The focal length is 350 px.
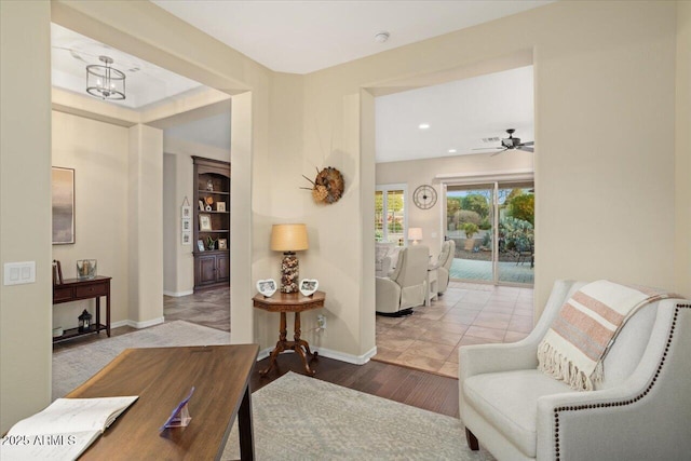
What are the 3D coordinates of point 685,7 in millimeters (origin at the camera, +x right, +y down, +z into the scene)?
(1930, -1270, 1965)

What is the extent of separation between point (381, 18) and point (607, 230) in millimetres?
2172

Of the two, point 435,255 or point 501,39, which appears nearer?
point 501,39

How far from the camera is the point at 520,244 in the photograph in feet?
24.3

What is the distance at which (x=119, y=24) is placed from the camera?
2.24m

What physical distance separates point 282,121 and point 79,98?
2403 mm

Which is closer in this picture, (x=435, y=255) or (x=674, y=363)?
(x=674, y=363)

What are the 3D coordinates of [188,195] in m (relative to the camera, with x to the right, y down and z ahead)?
(-3.03, -0.67, 6.66)

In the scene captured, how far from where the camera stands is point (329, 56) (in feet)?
10.5

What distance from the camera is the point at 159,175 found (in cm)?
464

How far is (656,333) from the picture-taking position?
1479mm

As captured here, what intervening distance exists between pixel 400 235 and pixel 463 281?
6.24 ft

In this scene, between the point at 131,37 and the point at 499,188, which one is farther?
the point at 499,188

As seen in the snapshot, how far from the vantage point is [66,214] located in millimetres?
4012

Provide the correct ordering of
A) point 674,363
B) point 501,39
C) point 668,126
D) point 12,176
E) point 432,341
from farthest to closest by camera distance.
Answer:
point 432,341 → point 501,39 → point 668,126 → point 12,176 → point 674,363

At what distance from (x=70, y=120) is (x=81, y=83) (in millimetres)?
470

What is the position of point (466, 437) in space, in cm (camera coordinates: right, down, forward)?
(70, 120, 200)

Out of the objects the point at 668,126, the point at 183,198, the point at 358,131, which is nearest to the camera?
the point at 668,126

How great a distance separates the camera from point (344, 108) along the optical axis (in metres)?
3.29

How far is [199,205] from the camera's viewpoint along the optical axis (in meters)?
6.98

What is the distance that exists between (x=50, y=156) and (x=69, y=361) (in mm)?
2420

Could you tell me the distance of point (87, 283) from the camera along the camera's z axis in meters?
3.90

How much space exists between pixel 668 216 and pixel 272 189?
10.1 feet
